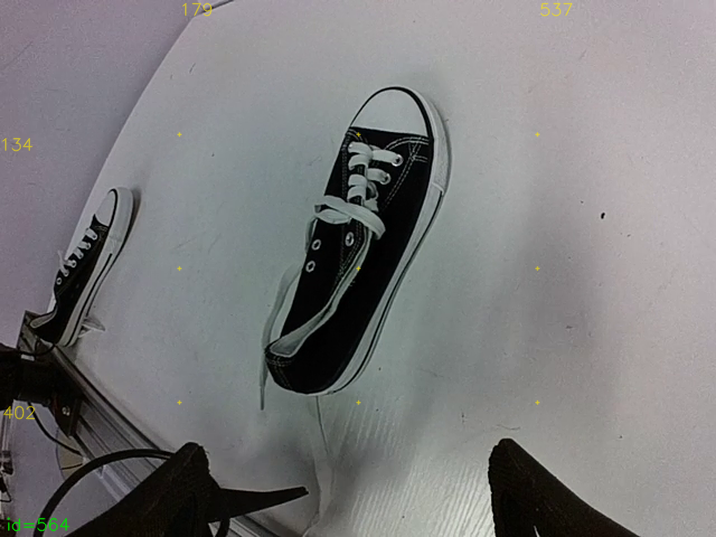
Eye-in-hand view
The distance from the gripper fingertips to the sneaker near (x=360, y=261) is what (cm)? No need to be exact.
16 cm
